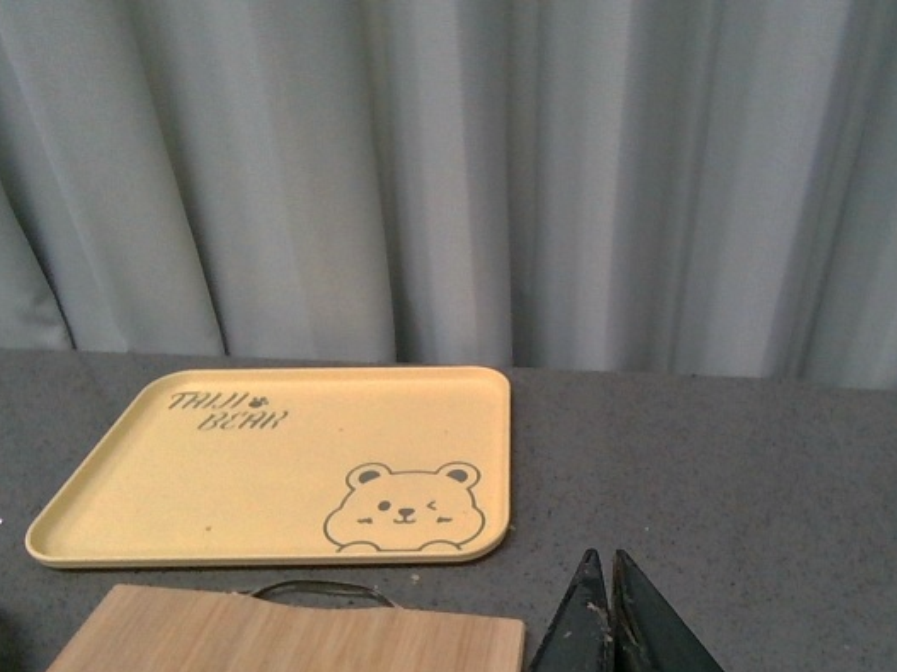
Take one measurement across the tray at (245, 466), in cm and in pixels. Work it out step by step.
Real size ≈ 31.6 cm
Edges: (78, 469), (508, 463)
Apparent size = sqrt((508 - 78)^2 + (469 - 463)^2) = 430 px
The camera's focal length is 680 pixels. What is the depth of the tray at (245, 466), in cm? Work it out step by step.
Distance from the camera = focal length * real size / apparent size = 680 * 31.6 / 430 = 50.0 cm
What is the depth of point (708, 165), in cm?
56.4
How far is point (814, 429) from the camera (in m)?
0.559
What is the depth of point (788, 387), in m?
0.618
